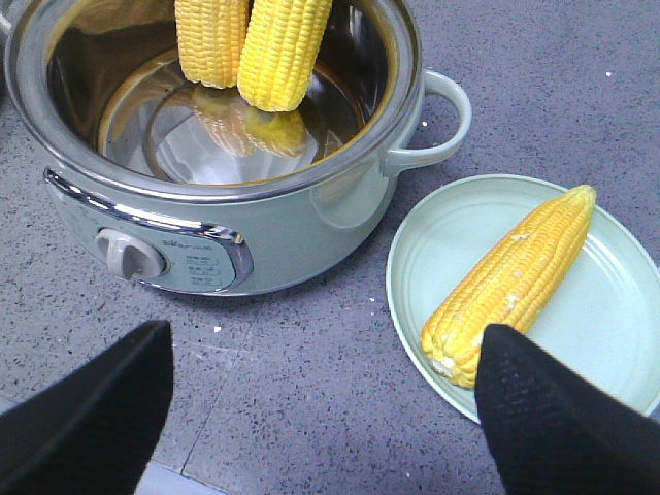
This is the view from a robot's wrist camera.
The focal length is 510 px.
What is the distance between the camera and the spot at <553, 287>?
approx. 34.2 centimeters
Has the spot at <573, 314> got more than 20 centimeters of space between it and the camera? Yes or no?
yes
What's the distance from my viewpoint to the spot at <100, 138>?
approx. 36.7 centimeters
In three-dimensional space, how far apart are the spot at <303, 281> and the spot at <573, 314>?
approx. 19.6 centimeters
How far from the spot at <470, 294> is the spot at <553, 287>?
approx. 5.9 centimeters
